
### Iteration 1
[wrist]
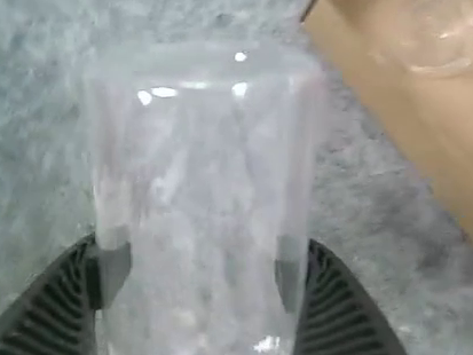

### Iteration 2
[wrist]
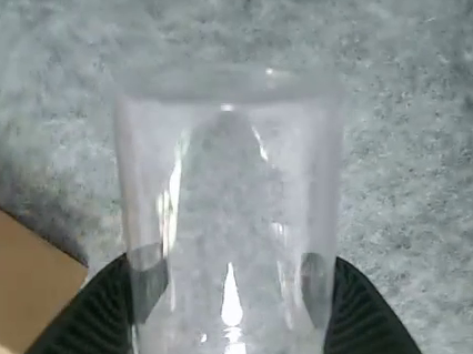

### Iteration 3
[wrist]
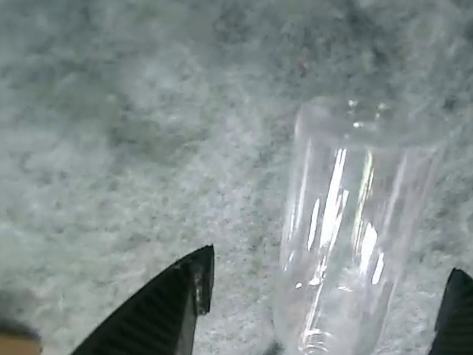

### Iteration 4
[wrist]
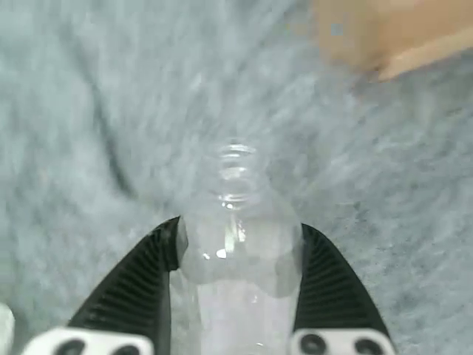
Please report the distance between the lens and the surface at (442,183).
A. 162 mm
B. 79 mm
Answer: A
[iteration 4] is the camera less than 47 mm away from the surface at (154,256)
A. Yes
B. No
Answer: B
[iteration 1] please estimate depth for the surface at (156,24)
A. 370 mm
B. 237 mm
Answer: B
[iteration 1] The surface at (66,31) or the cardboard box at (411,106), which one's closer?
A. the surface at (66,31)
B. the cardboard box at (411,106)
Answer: B
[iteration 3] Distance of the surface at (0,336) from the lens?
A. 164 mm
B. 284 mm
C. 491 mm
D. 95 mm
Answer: A
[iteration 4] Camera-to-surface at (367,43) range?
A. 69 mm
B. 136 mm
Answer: B
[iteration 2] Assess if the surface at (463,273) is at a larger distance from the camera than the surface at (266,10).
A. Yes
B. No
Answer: A
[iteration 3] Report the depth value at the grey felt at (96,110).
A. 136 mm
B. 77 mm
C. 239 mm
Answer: A
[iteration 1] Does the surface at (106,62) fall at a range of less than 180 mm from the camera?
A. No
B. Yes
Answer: A
